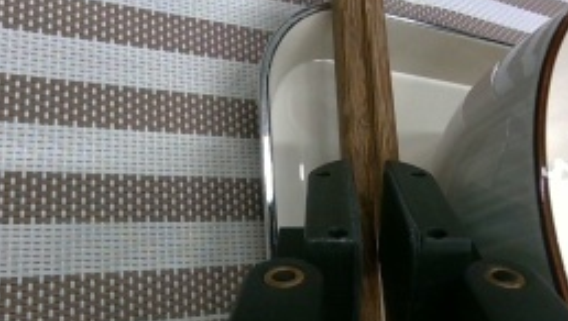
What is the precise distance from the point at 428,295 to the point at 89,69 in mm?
94

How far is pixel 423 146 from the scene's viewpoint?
15.1cm

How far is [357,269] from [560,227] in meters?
0.078

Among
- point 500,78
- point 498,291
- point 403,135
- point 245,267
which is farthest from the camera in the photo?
point 403,135

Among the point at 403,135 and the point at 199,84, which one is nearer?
the point at 199,84

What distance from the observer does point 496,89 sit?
95 millimetres

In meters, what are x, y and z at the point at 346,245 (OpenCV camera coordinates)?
(0.010, 0.014, 0.077)

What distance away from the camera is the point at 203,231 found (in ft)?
0.389

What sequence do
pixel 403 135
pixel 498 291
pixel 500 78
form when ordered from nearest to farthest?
pixel 498 291
pixel 500 78
pixel 403 135

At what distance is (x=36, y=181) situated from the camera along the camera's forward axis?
10.8 centimetres

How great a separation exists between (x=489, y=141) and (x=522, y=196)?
1.6 cm

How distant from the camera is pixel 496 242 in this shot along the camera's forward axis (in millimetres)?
71

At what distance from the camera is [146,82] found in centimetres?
12.4

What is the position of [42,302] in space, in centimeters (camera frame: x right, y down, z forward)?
(-5.0, 3.0, 10.1)

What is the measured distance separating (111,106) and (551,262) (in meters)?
0.100

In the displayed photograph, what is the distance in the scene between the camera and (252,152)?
13.0 cm

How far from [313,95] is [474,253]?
7.7 cm

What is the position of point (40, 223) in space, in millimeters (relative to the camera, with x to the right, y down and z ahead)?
(-52, 14, 106)

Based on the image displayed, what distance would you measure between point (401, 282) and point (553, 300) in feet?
0.083

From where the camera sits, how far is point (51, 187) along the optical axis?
10.8 cm

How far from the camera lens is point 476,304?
64mm

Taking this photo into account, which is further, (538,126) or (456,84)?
(456,84)
